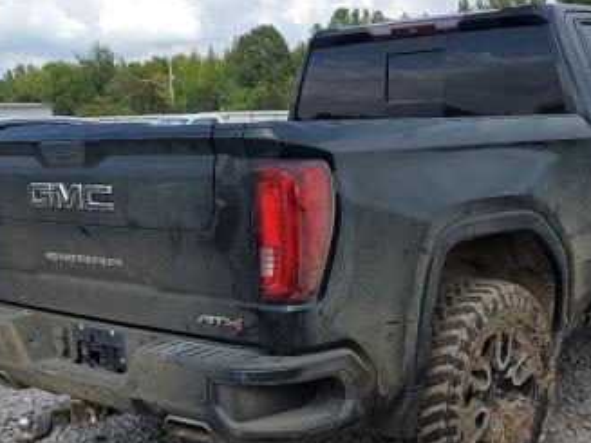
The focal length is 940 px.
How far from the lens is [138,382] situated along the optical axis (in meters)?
3.12

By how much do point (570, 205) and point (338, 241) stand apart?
136cm

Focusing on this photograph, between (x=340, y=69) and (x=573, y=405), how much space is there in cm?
211

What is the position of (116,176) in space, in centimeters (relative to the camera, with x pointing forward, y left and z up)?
(322, 59, 15)

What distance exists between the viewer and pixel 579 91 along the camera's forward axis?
406cm

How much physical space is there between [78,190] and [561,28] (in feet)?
7.25

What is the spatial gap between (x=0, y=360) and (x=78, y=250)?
0.61 meters

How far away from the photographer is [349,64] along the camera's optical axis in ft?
16.0

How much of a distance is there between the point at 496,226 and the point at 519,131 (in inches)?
17.3

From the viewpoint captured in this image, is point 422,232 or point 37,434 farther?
point 37,434

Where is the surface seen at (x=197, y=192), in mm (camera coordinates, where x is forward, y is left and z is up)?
(2987, 301, 88)

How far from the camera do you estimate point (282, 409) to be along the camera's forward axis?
115 inches

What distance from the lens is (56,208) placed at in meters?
3.47

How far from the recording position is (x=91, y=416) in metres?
3.60

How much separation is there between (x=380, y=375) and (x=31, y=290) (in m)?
1.44

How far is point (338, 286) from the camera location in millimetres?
2894

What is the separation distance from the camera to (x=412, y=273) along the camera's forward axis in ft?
10.2

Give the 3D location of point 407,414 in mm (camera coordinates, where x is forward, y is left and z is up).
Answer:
(3169, -384, -664)

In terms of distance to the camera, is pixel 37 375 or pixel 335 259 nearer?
pixel 335 259

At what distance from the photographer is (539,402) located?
3687mm
